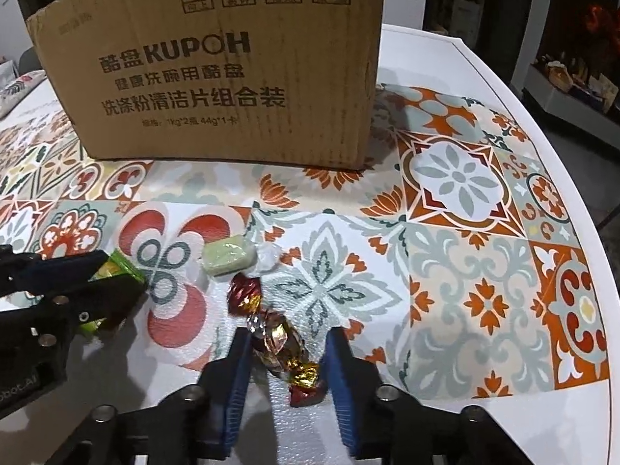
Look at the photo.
Prompt: In a top-to-bottom list of what's in the photo, would the foil-wrapped candy at (280,346) be placed ahead of the pale green candy at (230,254)? Return JSON.
Response: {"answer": "no"}

Prompt: If y counts upward from the bottom of the image, does max(y of the pale green candy at (230,254), y of the foil-wrapped candy at (280,346)) equal the y of the pale green candy at (230,254)? Return JSON.
Response: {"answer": "yes"}

